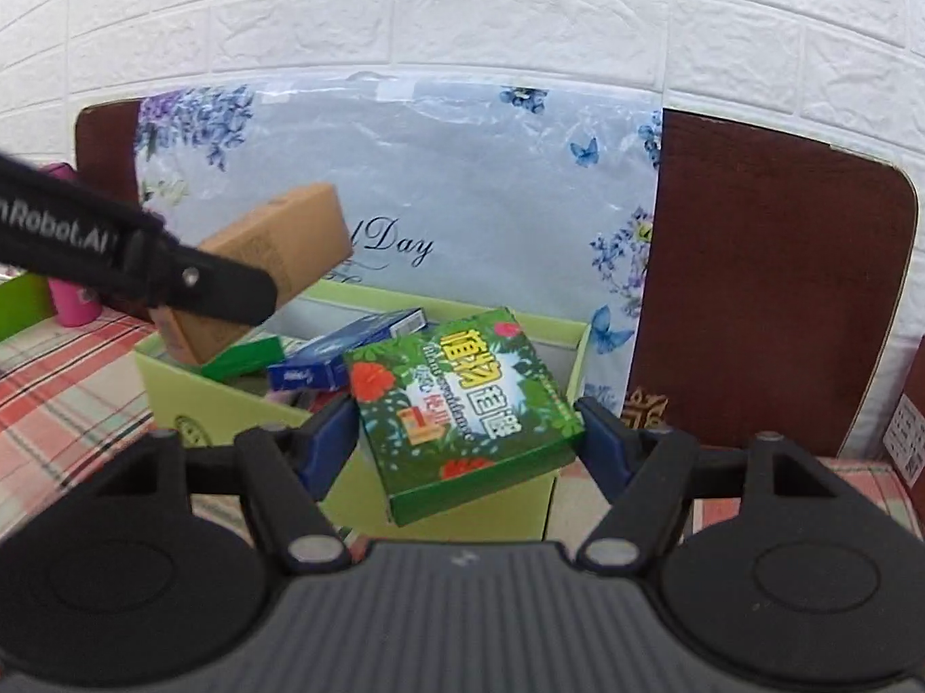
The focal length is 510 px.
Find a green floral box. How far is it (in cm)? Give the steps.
Pixel: (463, 410)
Opposite edges: (367, 441), (553, 380)
Apparent size = sqrt((553 - 367)^2 + (441 - 380)^2) = 196 px
True size: about 5.2 cm
Distance from the camera = focal length * true size / apparent size = 510 * 5.2 / 196 = 13.5 cm
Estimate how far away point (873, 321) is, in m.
0.287
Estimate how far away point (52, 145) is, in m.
0.518
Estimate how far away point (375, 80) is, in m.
0.351
